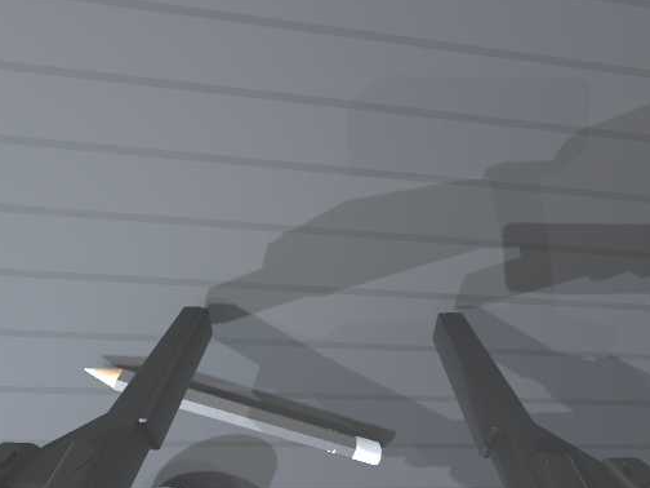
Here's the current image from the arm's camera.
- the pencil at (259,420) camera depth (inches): 4.3
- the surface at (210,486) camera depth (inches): 4.8
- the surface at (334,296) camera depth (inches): 4.4
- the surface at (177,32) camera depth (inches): 3.7
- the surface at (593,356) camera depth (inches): 5.0
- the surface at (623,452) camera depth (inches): 5.3
